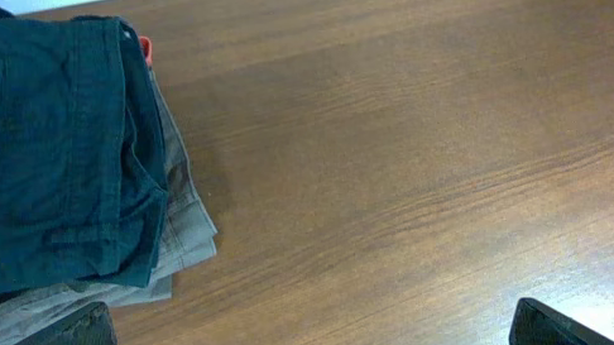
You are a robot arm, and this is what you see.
What's the 3D distance the surface at <118, 116> to the surface at <241, 56> (cm)? Leave out the unit. 22.9
hey which is further back, the surface at <487, 306> or the surface at <118, 116> surface at <487, 306>
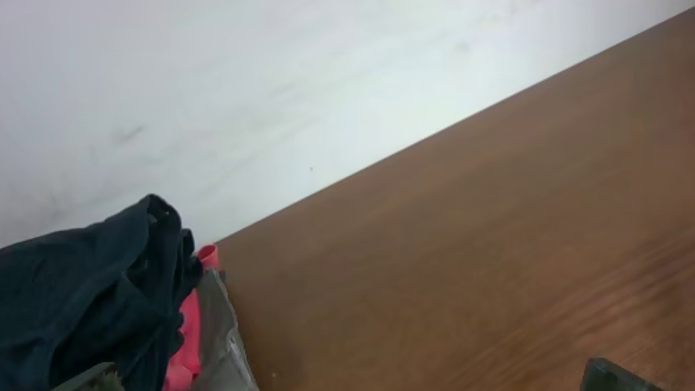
What's the 3D distance the surface at <463, 165> to the surface at <689, 119> (cm)? Leave out the unit. 23.7
hey which is further back, the surface at <640, 51> or the surface at <689, 119> surface at <640, 51>
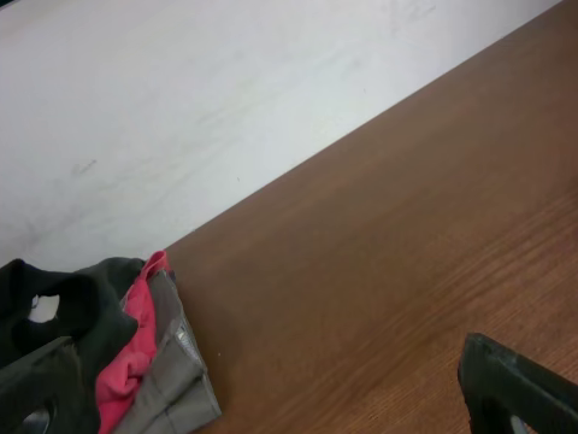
What's the 3D distance the surface at <63, 142> to the surface at <131, 275> (cm)? Leave out the unit. 22.0
hey which is further back, the surface at <413, 23> or the surface at <63, 142> surface at <413, 23>
